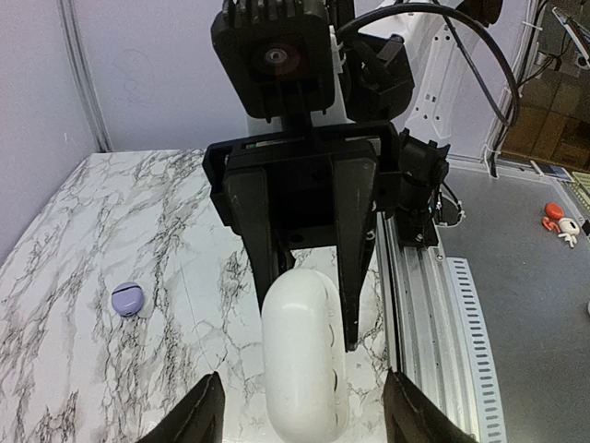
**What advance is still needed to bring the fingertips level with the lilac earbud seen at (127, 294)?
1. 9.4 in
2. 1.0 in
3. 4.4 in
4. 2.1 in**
1. 9.4 in

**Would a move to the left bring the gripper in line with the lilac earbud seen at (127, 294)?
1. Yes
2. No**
1. Yes

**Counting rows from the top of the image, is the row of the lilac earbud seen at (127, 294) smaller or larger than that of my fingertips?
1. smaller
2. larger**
1. smaller

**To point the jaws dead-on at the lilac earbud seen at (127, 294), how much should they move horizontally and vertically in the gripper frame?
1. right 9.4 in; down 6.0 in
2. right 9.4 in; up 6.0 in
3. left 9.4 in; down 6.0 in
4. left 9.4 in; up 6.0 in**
3. left 9.4 in; down 6.0 in

